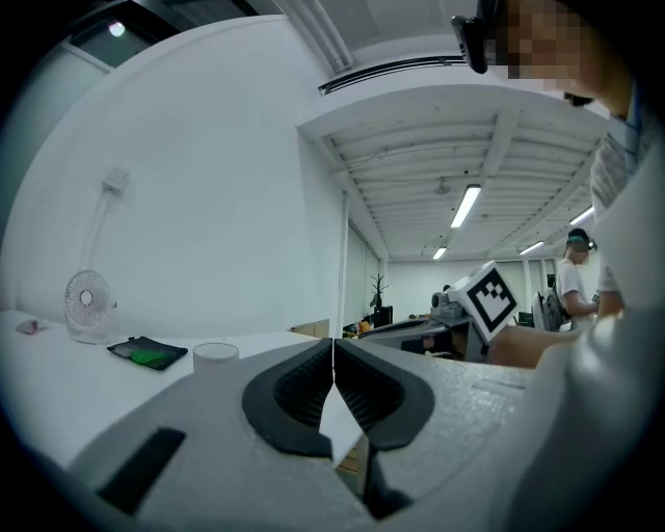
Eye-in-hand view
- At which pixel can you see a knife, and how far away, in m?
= not visible
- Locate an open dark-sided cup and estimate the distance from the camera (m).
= open dark-sided cup not visible
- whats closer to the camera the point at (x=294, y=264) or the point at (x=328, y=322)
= point at (x=294, y=264)
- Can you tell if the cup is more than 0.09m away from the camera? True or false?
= true
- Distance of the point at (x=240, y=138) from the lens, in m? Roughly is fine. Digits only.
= 0.7
